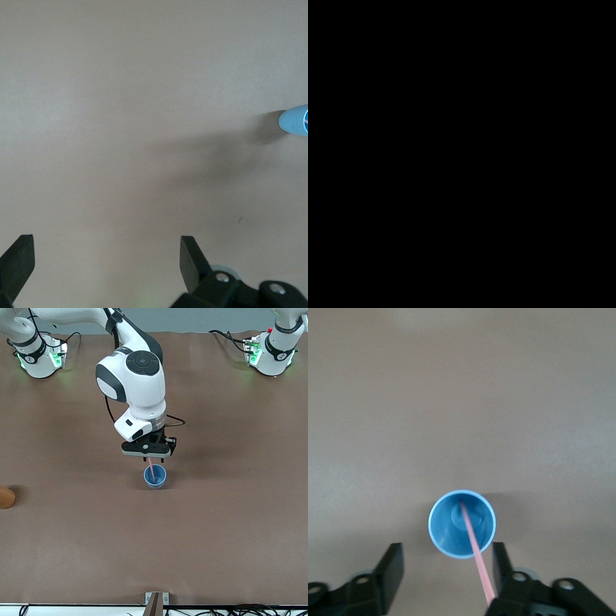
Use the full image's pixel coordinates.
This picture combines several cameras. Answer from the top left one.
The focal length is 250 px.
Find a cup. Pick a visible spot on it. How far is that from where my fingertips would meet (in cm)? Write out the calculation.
Where the fingertips would meet: pixel (107, 250), depth ≈ 16.4 cm
Cup: pixel (300, 120), depth ≈ 53.7 cm
Ahead = object depth − fingertip depth = 53.7 − 16.4 = 37.3 cm
Right of the fingertips ≈ 39.8 cm
Down from the fingertips ≈ -14.2 cm
Total distance = √(ahead² + right² + down²) = √(37.3² + 39.8² + (-14.2)²) = 56.4 cm
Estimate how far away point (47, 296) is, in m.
0.690
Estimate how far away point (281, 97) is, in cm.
61.7
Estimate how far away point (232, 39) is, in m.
0.596
